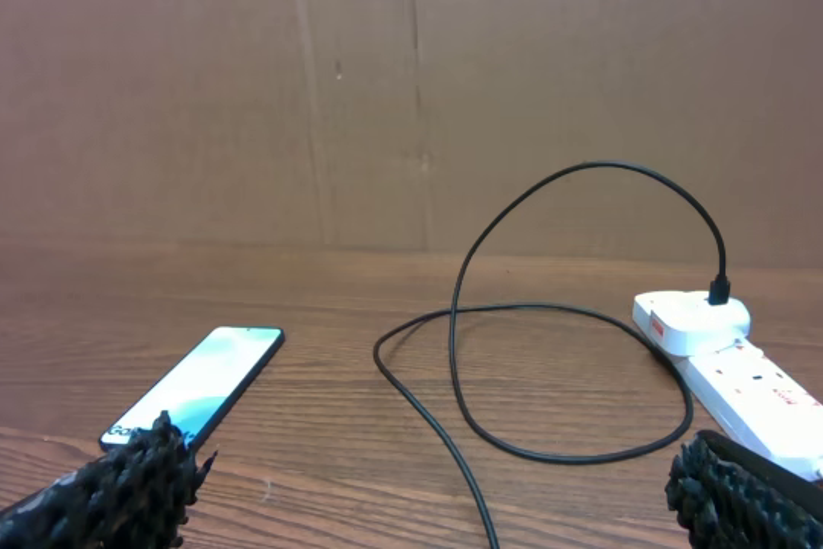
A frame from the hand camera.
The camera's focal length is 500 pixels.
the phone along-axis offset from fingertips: 250mm
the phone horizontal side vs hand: left
